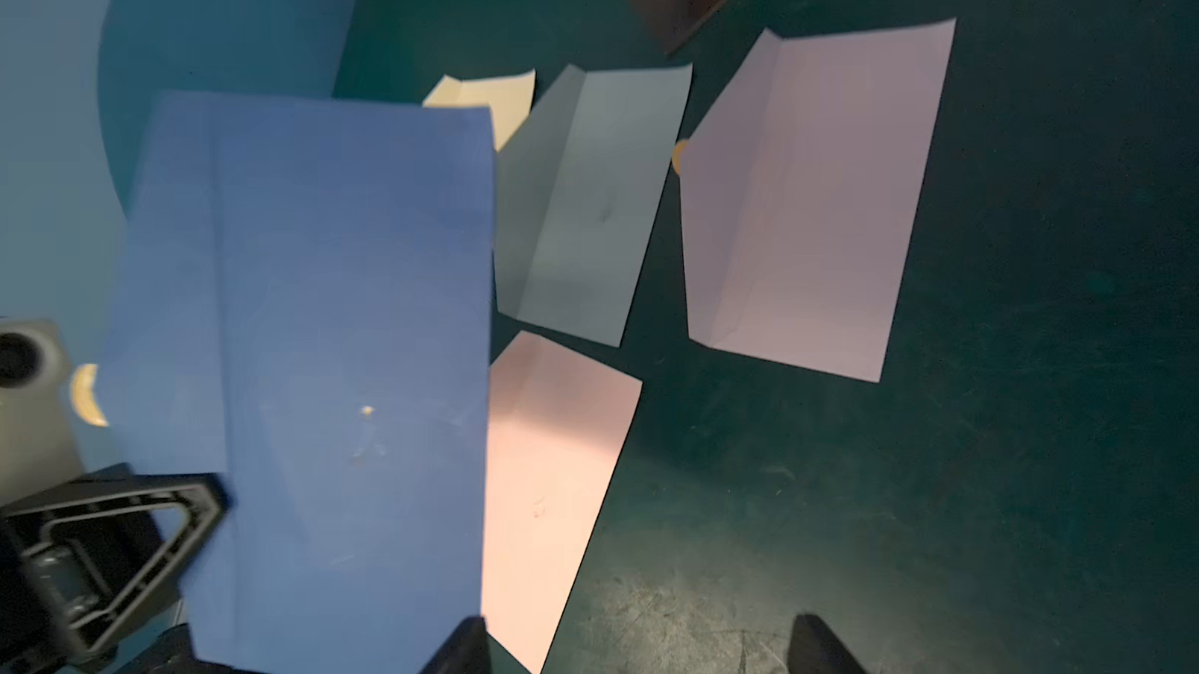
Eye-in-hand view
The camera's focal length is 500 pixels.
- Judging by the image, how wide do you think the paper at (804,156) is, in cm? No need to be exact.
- 15 cm
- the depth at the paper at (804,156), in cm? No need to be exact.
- 35 cm
